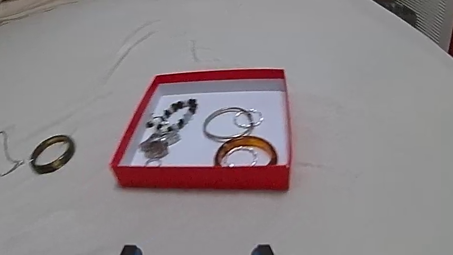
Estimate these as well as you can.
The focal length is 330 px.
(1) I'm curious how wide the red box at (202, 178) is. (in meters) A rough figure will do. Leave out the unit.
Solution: 0.21
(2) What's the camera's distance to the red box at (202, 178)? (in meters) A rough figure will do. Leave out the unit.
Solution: 0.34
